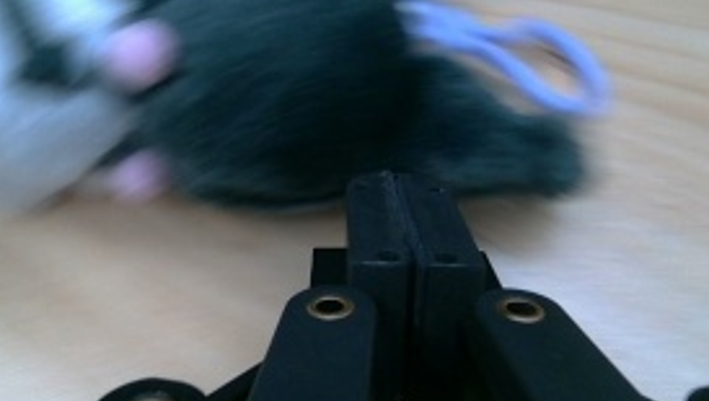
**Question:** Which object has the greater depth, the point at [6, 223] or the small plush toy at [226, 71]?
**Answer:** The point at [6, 223].

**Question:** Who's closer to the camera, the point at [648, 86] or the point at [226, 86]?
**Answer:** The point at [226, 86].

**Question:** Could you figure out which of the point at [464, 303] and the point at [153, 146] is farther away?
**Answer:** The point at [153, 146].

